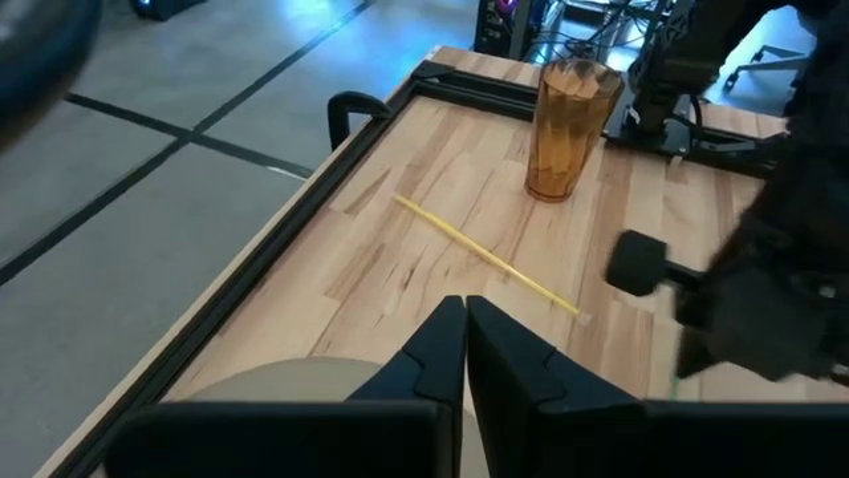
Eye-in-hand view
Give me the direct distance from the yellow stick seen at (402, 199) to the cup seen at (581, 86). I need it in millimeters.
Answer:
They're about 245 millimeters apart.
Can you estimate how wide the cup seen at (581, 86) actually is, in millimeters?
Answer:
It measures about 75 millimeters.
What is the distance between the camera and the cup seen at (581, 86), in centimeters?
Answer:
It's roughly 44.5 centimeters from the lens.
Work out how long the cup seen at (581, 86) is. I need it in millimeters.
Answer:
Best guess, 170 millimeters.
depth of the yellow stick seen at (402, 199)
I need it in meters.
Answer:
Roughly 0.553 meters from the viewpoint.
